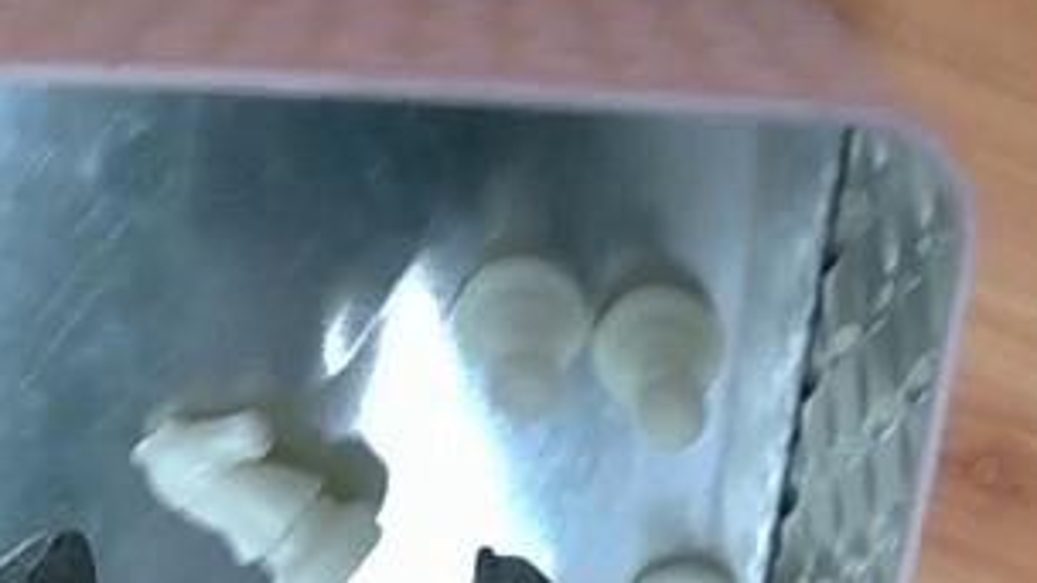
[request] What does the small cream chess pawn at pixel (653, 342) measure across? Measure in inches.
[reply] around 0.6 inches
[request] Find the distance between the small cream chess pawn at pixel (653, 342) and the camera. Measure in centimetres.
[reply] around 17.8 centimetres
